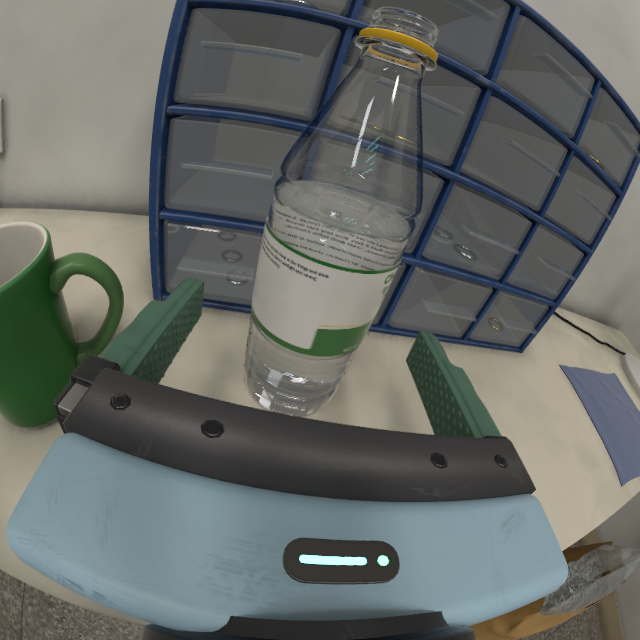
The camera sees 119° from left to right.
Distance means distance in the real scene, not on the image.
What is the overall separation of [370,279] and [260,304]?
5.3cm

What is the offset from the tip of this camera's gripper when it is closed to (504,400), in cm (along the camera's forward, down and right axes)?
(9.5, 7.5, 17.9)

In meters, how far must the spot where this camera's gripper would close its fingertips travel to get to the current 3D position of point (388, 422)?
0.10

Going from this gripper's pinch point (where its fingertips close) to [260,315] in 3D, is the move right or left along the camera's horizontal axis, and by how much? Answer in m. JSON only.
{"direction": "left", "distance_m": 0.024}

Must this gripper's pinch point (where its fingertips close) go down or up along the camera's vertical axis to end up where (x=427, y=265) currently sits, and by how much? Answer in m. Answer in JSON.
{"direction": "up", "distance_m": 0.044}

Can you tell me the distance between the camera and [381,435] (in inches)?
2.61

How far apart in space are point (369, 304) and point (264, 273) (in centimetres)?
4.8

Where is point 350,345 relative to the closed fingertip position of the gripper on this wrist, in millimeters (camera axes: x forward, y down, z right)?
(-5, 11, 19)

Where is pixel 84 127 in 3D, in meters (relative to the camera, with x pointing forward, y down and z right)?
(0.248, -0.238, -0.291)

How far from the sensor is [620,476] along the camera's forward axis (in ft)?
0.64

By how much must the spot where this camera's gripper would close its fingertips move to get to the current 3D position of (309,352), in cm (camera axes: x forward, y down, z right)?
(-1.1, 1.4, -0.1)

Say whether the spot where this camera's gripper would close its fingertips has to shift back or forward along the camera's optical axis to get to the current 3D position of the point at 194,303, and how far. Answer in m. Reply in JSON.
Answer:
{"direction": "back", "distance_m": 0.022}

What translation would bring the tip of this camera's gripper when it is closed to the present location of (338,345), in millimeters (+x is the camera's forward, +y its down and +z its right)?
(-10, 10, 13)

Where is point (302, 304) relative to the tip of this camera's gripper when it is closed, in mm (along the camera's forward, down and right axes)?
(-27, -8, -3)

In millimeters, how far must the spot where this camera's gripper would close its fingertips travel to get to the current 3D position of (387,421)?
99

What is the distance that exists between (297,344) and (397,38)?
132 millimetres

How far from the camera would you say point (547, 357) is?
33.3 cm

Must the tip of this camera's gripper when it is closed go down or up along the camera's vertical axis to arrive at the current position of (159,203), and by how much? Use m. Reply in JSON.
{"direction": "up", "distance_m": 0.080}

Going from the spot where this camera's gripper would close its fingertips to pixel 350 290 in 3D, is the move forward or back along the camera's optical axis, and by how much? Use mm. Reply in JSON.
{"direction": "back", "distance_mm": 32}

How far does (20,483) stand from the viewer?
0.304 feet
